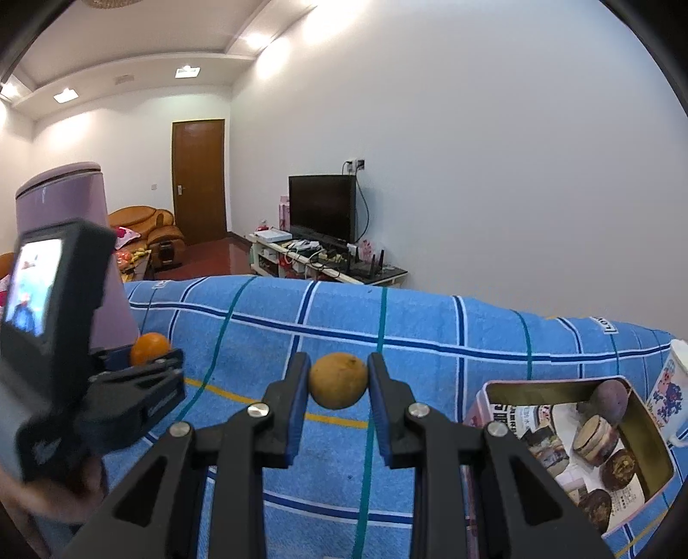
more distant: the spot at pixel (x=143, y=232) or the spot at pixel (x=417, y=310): spot at pixel (x=143, y=232)
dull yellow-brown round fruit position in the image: (x=339, y=380)
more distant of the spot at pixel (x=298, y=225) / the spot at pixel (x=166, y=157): spot at pixel (x=166, y=157)
